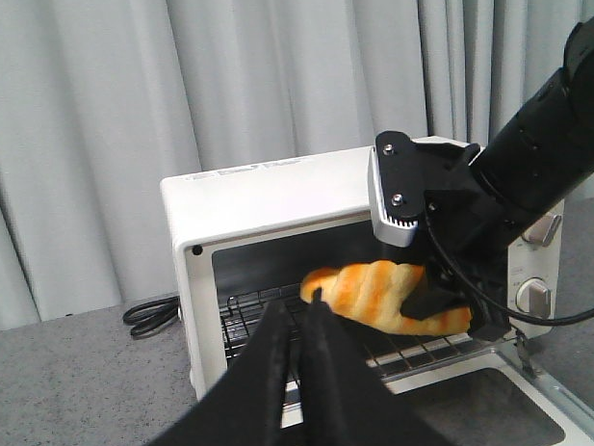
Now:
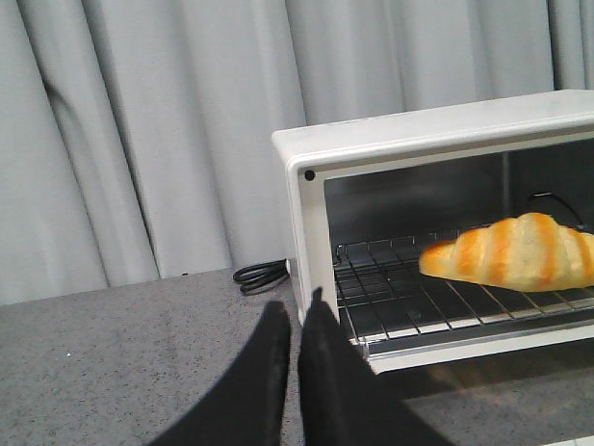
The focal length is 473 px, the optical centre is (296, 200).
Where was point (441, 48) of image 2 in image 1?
[326, 85]
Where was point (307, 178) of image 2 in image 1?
[195, 253]
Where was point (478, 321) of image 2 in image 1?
hidden
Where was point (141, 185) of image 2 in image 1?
[14, 225]
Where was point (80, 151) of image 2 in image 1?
out of view
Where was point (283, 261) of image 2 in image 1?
[176, 299]
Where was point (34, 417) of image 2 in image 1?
out of view
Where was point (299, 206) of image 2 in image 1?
[186, 283]
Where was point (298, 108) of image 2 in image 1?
[189, 141]
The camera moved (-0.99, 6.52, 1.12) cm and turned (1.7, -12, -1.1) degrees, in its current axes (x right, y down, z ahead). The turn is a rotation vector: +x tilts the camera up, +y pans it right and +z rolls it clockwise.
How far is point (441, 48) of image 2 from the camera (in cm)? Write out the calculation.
Match in image 1: (326, 85)
Lens distortion: small
With the camera's turn undone = (326, 85) rotated by (-1.7, 12, 1.1) degrees = (430, 97)
Parallax in y = 97 − 48 = 49 px
Pixels from centre = 97 − 200 = -103 px
Depth = (focal length × move down − pixels from centre × move ahead) ÷ parallax = (473 × 6.52 − (-103) × 1.12) ÷ 49 = (3083.96 − (-115.36)) ÷ 49 = 3199.32 ÷ 49 = 65.3 cm
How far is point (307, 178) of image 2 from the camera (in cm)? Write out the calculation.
Match in image 1: (195, 253)
Lens distortion: small
With the camera's turn undone = (195, 253) rotated by (-1.7, 12, 1.1) degrees = (294, 265)
Parallax in y = 265 − 178 = 87 px
Pixels from centre = 265 − 200 = 65 px
Depth = (focal length × move down − pixels from centre × move ahead) ÷ parallax = (473 × 6.52 − 65 × 1.12) ÷ 87 = (3083.96 − 72.8) ÷ 87 = 3011.16 ÷ 87 = 34.6 cm
